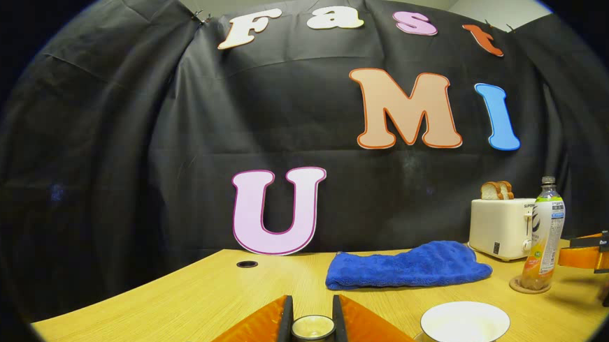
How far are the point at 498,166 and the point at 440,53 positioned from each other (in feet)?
1.806

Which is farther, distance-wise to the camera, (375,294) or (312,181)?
(312,181)

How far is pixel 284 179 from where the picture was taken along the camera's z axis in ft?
2.467

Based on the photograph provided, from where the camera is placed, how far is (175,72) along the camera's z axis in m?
0.802

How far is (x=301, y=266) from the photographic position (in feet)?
1.675

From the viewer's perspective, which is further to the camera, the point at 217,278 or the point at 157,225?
the point at 157,225

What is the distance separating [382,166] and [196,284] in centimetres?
62.4

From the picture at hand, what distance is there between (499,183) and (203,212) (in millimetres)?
983

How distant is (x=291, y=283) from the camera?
15.62 inches

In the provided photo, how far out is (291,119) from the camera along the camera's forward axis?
753 millimetres

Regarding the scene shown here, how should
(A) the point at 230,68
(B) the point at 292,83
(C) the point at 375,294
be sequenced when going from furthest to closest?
(A) the point at 230,68 → (B) the point at 292,83 → (C) the point at 375,294

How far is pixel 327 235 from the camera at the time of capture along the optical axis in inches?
27.43

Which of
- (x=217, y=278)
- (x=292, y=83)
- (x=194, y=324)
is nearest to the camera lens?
(x=194, y=324)

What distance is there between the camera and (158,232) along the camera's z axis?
2.192ft

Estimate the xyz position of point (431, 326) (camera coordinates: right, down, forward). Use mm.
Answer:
(110, 149, 124)

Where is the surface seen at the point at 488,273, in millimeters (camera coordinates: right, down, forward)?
(370, 220, 288)

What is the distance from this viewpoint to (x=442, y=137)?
2.066ft

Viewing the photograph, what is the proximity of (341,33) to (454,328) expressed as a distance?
1.007 m

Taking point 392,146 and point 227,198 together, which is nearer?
point 392,146

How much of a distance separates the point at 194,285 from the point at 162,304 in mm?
106

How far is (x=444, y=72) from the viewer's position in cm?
65.1

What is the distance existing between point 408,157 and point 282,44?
2.314 ft

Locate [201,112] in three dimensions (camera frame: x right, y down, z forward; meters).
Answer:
(-0.414, -0.278, 0.815)
